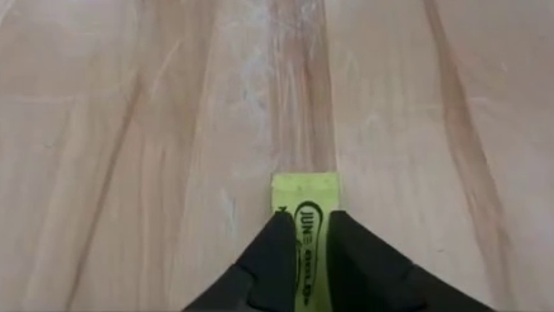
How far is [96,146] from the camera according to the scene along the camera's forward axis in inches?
3.96

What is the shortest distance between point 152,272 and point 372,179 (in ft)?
0.17

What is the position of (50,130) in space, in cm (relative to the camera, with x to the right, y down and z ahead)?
(-5.8, -0.7, 10.4)

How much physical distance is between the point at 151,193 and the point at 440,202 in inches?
2.55

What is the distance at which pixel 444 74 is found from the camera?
11.1 centimetres

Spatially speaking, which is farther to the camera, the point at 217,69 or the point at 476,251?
the point at 217,69

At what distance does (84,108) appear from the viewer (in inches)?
4.21

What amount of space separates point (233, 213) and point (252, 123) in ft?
0.08

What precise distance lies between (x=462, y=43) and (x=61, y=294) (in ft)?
0.39

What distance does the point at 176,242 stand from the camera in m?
0.09

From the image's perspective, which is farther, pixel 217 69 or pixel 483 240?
pixel 217 69

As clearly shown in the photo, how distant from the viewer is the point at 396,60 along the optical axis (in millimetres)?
114

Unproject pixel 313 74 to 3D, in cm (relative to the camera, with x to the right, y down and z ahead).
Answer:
(1.0, -2.2, 11.1)

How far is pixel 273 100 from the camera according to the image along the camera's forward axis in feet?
0.35

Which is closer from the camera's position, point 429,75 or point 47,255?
point 47,255

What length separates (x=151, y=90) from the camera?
0.360 feet

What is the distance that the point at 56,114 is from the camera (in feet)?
0.35

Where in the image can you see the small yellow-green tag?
(306,198)
